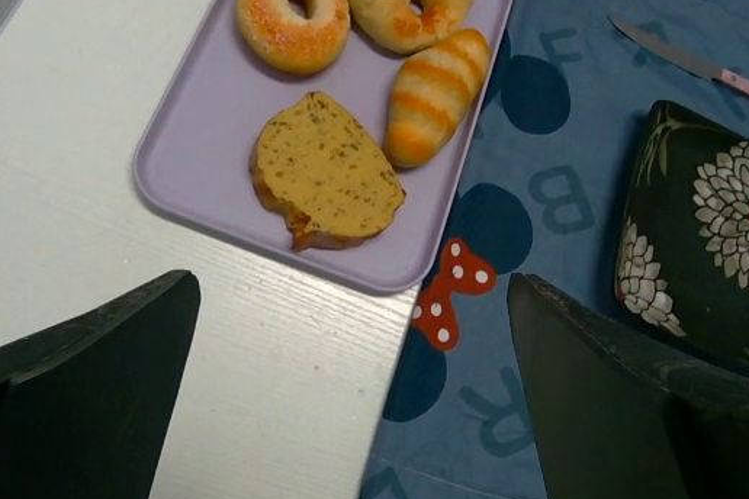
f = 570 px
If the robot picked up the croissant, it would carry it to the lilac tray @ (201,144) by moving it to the left in the frame.
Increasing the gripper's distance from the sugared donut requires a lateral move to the right.
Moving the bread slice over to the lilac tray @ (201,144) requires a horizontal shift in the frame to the left.
